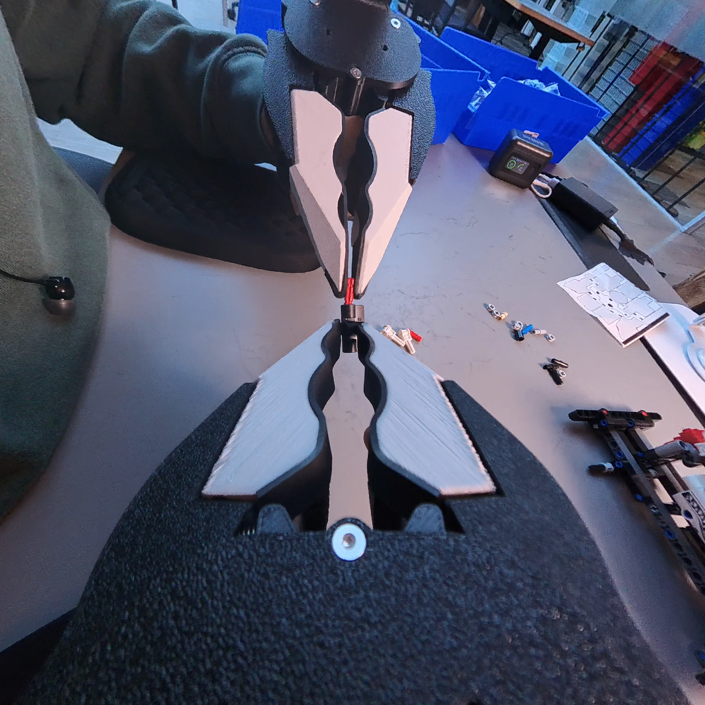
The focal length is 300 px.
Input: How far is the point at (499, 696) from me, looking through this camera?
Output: It's about 1.5 in away.
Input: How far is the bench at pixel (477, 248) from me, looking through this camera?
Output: It's about 14.6 in away.
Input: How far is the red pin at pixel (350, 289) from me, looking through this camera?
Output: It's about 5.8 in away.
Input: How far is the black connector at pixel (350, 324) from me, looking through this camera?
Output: It's about 5.6 in away.
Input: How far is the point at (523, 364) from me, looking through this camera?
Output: It's about 11.2 in away.
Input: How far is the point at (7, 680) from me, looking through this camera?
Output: It's about 4.0 in away.
